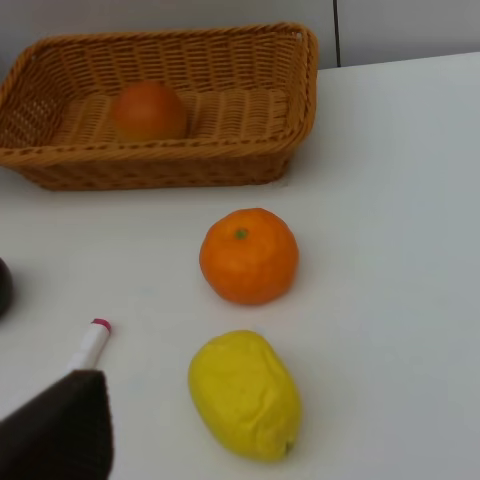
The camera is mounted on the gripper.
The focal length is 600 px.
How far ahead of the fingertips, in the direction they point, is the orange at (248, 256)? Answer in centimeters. 28.2 cm from the fingertips.
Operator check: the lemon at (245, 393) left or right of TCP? Left.
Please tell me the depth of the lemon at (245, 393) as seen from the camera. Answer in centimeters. Its depth is about 34.6 cm.
